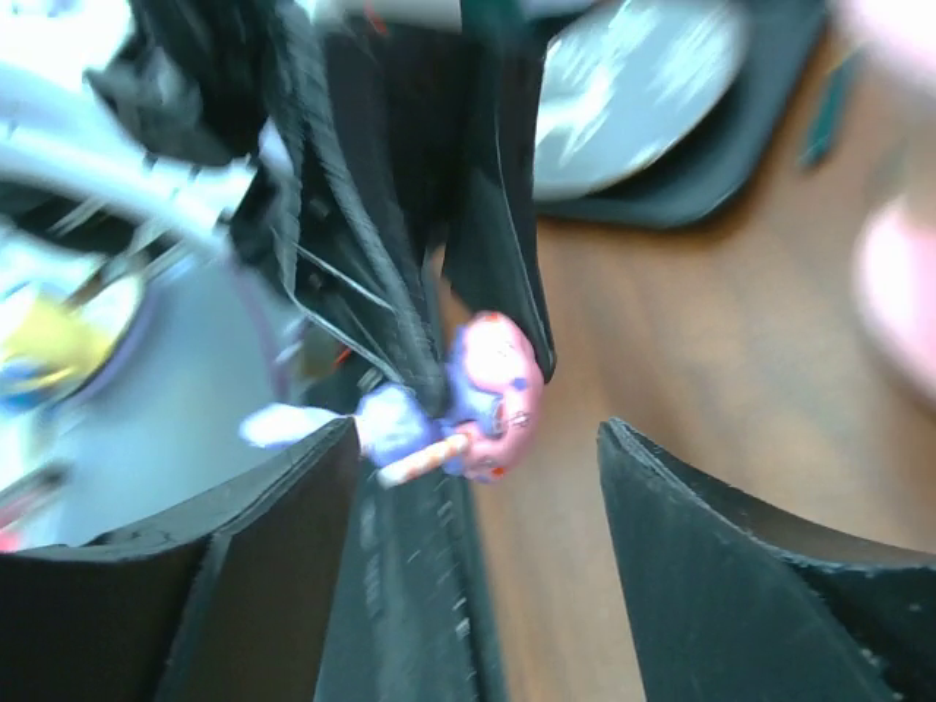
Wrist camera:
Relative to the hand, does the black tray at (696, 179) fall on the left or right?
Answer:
right
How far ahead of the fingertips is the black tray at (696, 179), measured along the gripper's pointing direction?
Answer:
27 cm
